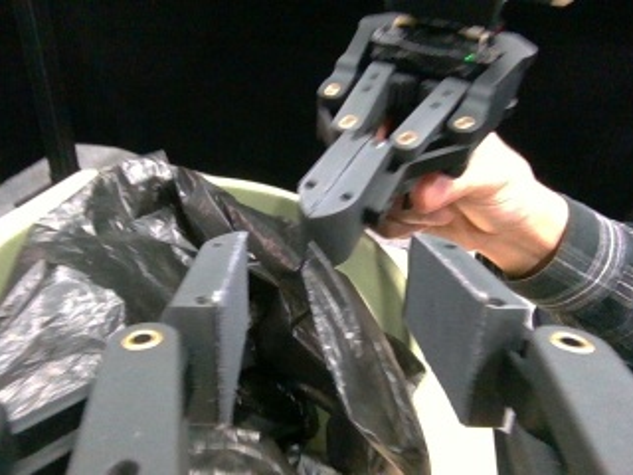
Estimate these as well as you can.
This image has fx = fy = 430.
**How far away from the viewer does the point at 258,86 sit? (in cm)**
About 127.8 centimeters

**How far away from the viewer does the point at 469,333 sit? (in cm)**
About 7.8 centimeters

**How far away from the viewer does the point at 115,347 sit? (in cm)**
About 6.3 centimeters

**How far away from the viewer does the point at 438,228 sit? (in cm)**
About 25.8 centimeters

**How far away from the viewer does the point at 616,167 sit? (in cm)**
About 120.6 centimeters

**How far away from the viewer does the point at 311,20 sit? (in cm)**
About 113.5 centimeters

